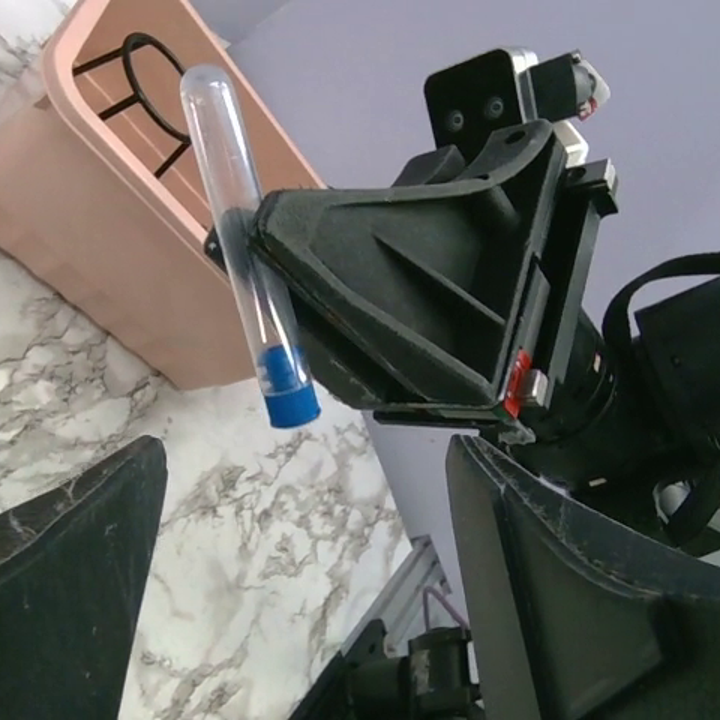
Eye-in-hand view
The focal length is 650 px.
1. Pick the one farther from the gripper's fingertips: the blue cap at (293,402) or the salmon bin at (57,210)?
The salmon bin
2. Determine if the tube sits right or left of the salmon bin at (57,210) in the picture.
Right
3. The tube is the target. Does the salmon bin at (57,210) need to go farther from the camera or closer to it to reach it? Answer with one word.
Closer
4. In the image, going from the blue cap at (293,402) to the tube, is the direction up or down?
Up
